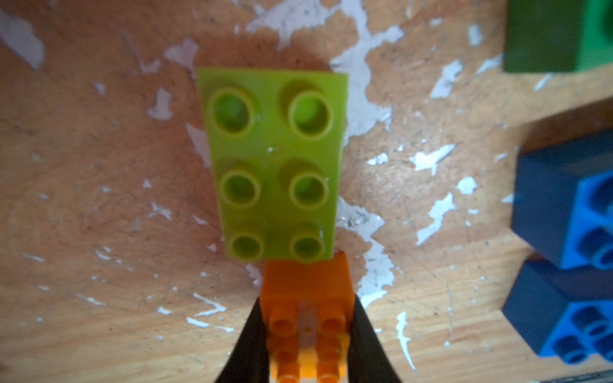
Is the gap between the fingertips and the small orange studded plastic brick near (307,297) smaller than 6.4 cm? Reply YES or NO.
YES
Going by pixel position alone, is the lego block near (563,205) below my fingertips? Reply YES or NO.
NO
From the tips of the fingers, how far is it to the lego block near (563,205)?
0.092 m
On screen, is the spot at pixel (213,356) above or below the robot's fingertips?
below
